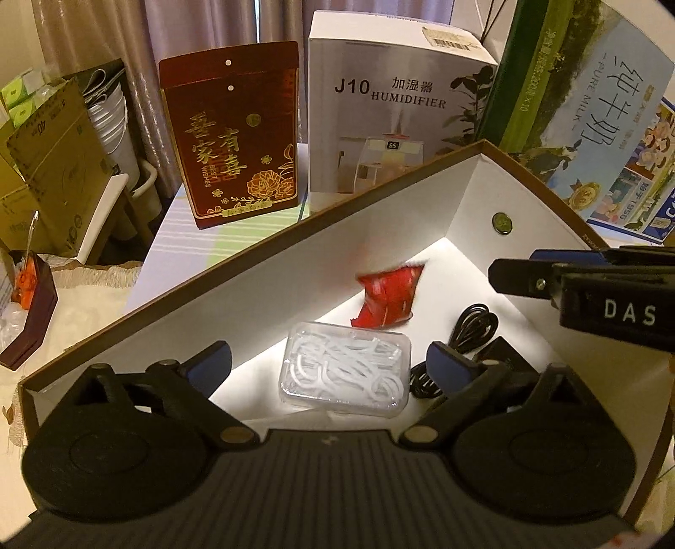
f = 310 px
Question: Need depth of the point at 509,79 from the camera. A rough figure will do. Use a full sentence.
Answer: The distance from the camera to the point at 509,79 comes out to 17cm.

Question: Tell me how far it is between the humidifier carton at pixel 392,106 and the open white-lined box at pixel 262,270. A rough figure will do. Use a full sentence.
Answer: The open white-lined box at pixel 262,270 lies at a distance from the humidifier carton at pixel 392,106 of about 15cm.

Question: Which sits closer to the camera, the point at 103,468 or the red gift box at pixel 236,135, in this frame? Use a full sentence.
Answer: Comparing how far the point at 103,468 and the red gift box at pixel 236,135 are from the camera, the nearer is the point at 103,468.

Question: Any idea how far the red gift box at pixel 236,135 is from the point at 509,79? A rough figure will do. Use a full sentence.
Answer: The red gift box at pixel 236,135 and the point at 509,79 are 21cm apart.

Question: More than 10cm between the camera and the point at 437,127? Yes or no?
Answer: yes

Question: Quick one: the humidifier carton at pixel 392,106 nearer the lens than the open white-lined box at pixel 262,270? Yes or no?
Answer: no

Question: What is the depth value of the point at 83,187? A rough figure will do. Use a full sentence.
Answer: The range from the camera to the point at 83,187 is 71cm.

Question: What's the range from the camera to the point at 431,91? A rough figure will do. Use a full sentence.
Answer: From the lens, the point at 431,91 is about 19cm away.

